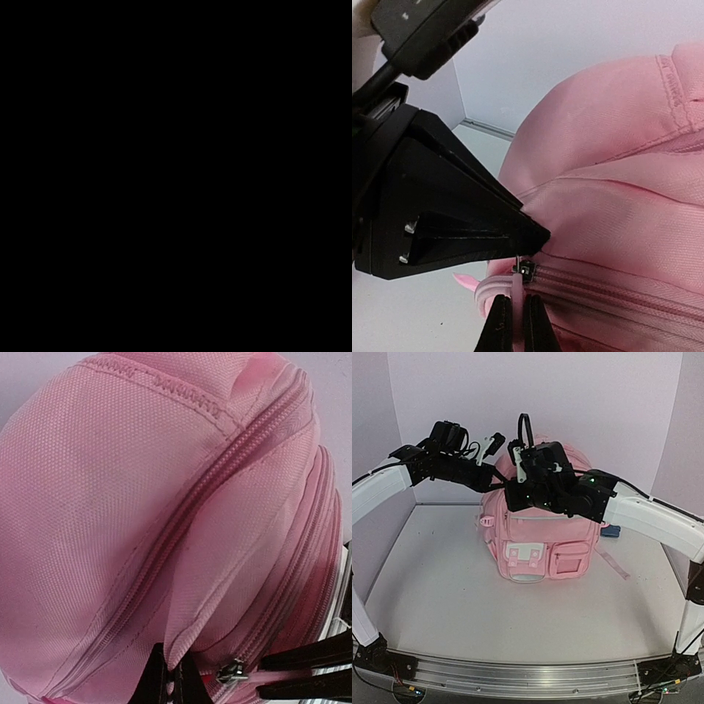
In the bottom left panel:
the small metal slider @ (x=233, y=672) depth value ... 82 mm
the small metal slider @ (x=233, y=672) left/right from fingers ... Right by 23 mm
